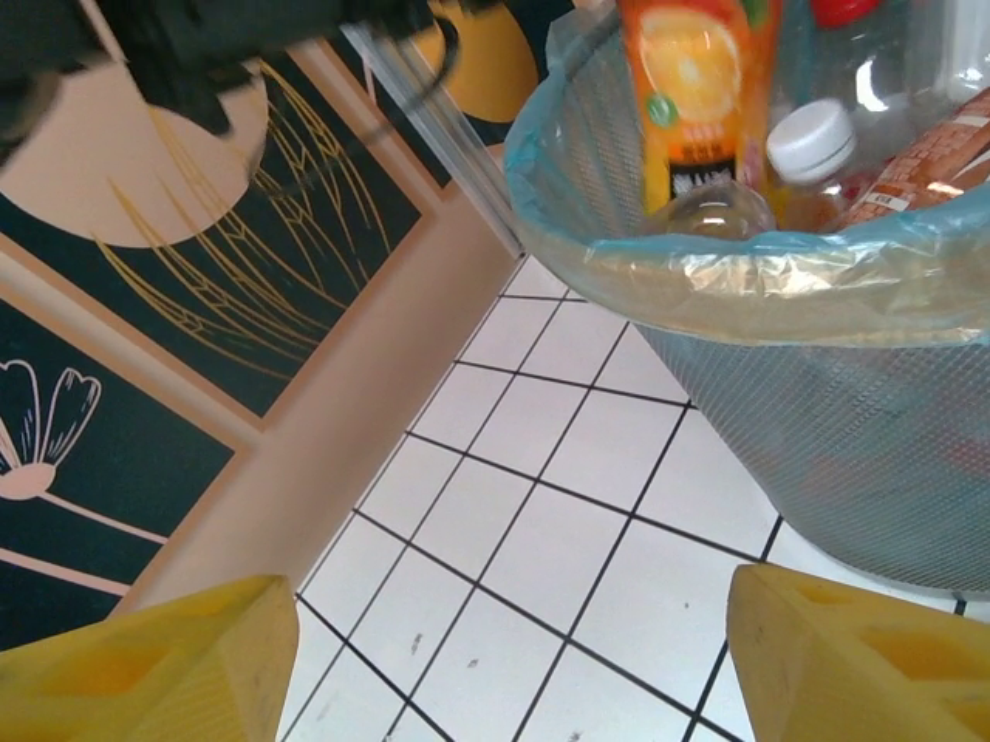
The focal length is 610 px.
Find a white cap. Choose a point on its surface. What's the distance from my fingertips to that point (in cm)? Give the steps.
Where the fingertips would meet: pixel (508, 602), depth ≈ 9.3 cm
White cap: pixel (812, 142), depth ≈ 24.4 cm
Ahead = object depth − fingertip depth = 24.4 − 9.3 = 15.1 cm
Right of the fingertips ≈ 12.6 cm
Down from the fingertips ≈ -12.9 cm
Straight-line distance = √(ahead² + right² + down²) = √(15.1² + 12.6² + (-12.9)²) = 23.5 cm
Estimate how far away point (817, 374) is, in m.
0.20
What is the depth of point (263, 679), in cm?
8.2
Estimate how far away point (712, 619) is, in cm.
37.8
